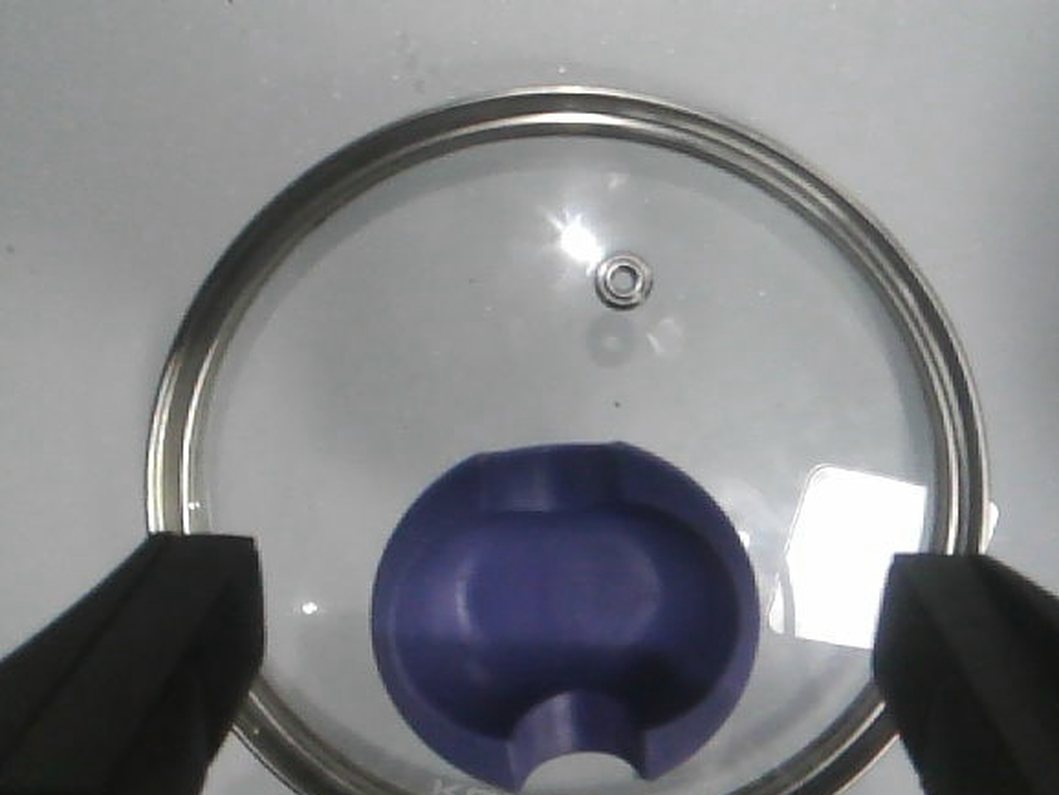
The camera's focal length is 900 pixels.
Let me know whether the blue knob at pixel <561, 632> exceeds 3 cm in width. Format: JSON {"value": true}
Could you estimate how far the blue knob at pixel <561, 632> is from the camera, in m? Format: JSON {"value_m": 0.150}
